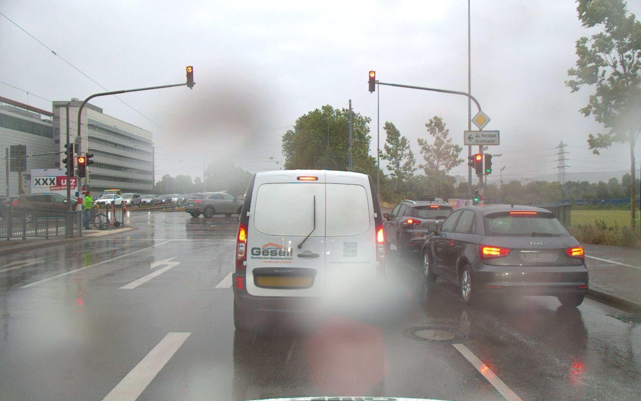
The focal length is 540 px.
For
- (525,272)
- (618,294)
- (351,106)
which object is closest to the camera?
(525,272)

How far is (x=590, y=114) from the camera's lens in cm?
1863

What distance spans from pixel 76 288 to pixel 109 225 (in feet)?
9.29

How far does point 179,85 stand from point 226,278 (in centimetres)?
1854

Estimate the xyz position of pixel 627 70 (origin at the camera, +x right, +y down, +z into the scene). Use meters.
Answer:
(9.51, -3.79, 16.98)

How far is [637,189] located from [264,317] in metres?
15.1

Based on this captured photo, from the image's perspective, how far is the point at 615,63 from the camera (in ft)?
54.7

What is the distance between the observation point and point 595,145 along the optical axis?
18.0m

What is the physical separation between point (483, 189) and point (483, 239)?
1645cm

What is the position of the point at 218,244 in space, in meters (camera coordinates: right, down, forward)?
(-1.13, 0.48, 5.70)

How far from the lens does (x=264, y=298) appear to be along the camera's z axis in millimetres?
5700

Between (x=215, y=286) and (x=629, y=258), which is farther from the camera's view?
(x=629, y=258)

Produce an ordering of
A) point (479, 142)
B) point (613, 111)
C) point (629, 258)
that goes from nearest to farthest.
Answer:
1. point (629, 258)
2. point (613, 111)
3. point (479, 142)

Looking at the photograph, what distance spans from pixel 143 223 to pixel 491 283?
24658 millimetres

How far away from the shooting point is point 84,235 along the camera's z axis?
2048cm

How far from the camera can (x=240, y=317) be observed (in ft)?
18.4

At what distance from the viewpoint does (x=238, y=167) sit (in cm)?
585

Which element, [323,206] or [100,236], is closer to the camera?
[323,206]

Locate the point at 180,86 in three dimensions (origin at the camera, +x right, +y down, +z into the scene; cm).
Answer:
(-616, -448, 2284)

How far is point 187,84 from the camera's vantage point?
2271 cm

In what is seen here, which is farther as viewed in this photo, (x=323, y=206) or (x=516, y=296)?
(x=516, y=296)

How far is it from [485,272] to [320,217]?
280 cm

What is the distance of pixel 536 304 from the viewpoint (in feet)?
23.8
